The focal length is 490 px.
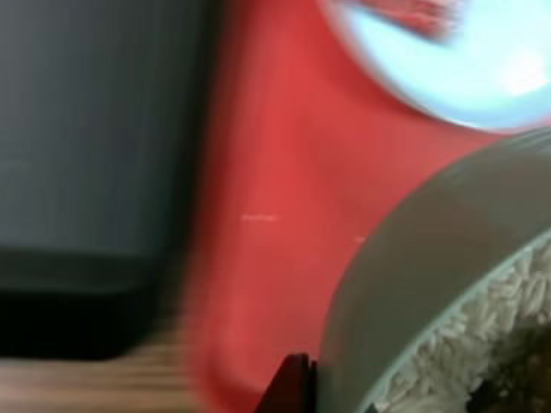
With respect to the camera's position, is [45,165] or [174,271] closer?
[45,165]

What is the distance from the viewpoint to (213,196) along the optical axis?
0.701ft

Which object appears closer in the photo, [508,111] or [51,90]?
[51,90]

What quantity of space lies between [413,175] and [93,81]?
14.9cm

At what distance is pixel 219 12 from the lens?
0.648 feet

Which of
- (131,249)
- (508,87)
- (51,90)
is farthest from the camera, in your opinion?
(508,87)

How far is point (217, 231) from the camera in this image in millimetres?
218

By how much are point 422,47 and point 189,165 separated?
0.117 meters

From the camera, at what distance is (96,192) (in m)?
0.203

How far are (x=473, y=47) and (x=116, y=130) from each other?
167 mm

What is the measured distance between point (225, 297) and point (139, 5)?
0.127 metres

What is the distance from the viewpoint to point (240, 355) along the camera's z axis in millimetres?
236

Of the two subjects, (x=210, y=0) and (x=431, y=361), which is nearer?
(x=431, y=361)

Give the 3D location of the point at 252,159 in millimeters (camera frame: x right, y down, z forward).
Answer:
(-10, -21, 215)

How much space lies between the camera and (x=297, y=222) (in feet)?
0.743

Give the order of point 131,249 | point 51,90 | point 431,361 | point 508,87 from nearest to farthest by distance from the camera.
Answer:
1. point 431,361
2. point 51,90
3. point 131,249
4. point 508,87

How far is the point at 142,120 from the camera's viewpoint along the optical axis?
7.87 inches

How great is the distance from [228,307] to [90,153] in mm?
90

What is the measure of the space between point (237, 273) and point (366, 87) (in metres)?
0.103

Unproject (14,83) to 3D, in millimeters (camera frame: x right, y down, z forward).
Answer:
(-95, -45, 187)

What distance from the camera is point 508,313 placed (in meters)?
0.097

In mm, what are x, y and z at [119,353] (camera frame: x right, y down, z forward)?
(-69, 65, 222)

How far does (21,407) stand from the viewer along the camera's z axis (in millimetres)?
218
